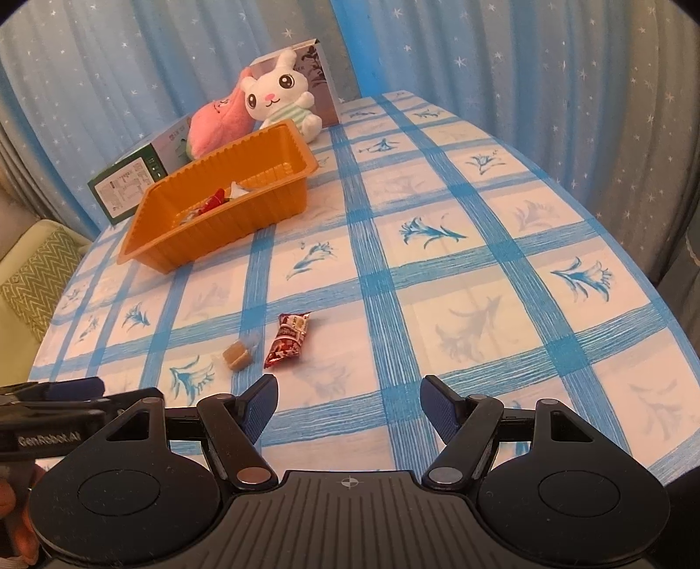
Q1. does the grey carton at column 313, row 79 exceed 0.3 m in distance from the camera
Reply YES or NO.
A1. YES

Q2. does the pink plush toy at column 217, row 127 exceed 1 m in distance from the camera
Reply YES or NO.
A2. NO

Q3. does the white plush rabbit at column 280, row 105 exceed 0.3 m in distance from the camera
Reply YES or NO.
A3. YES

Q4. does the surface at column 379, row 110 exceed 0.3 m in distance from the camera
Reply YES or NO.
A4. YES

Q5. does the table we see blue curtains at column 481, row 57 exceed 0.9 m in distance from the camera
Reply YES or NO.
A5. NO

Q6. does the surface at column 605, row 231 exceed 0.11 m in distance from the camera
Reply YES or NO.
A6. YES

